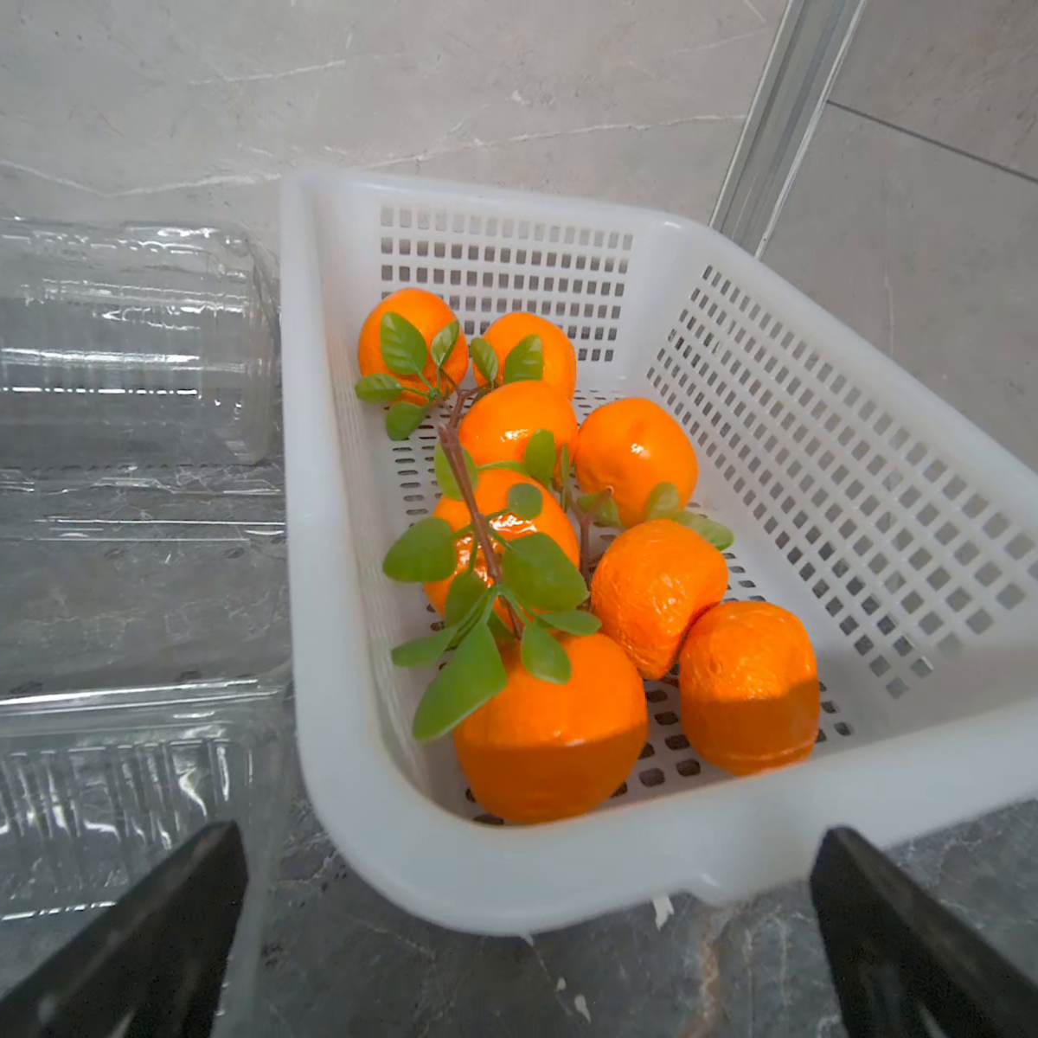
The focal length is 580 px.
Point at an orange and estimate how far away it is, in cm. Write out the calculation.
Pixel: (553, 740)
Edges: (455, 746), (645, 710)
Size in the image = sqrt((645 - 455)**2 + (746 - 710)**2) = 193 px
Physical size ~ 5.5 cm
Depth = focal length * physical size / size in the image = 580 * 5.5 / 193 = 16.5 cm
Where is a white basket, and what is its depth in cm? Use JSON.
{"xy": [1014, 654], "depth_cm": 22.2}
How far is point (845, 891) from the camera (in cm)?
8.8
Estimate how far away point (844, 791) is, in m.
0.117
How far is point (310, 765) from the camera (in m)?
0.096
